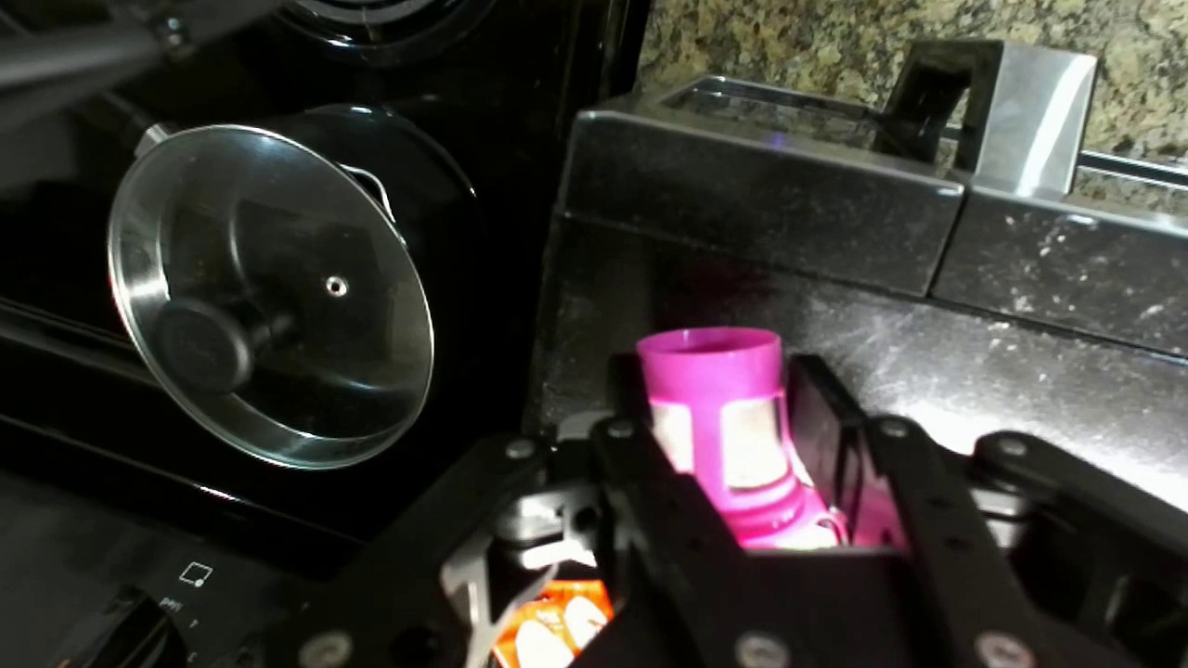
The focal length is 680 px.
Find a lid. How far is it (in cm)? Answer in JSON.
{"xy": [265, 281], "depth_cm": 37.7}
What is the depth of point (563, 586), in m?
0.23
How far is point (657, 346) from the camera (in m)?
0.17
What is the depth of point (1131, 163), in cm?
39.5
